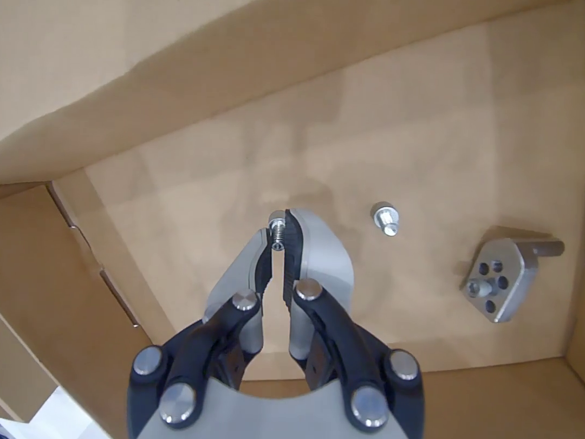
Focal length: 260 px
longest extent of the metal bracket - 45 millimetres
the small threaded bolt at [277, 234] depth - 123 millimetres
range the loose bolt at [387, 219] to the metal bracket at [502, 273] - 61 millimetres
